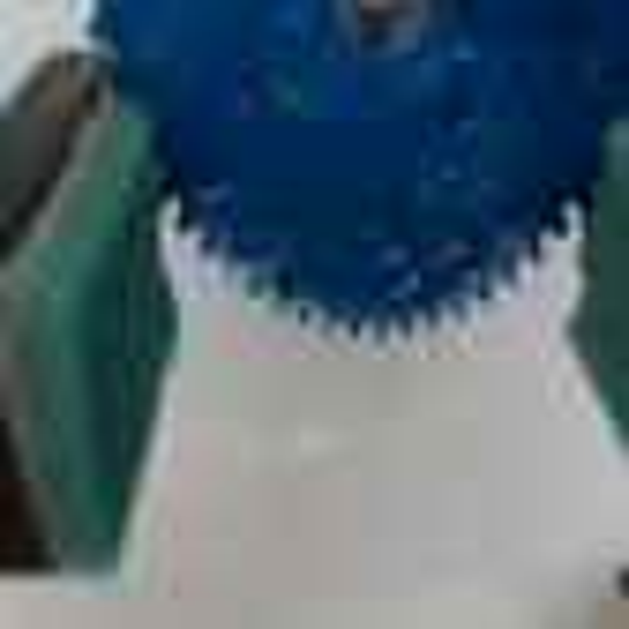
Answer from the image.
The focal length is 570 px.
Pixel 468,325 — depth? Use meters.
around 0.304 meters
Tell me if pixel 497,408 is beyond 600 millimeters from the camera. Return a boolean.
false
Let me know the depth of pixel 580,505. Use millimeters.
around 324 millimeters
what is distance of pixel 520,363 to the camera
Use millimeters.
around 307 millimeters
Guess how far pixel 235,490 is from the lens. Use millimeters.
around 336 millimeters
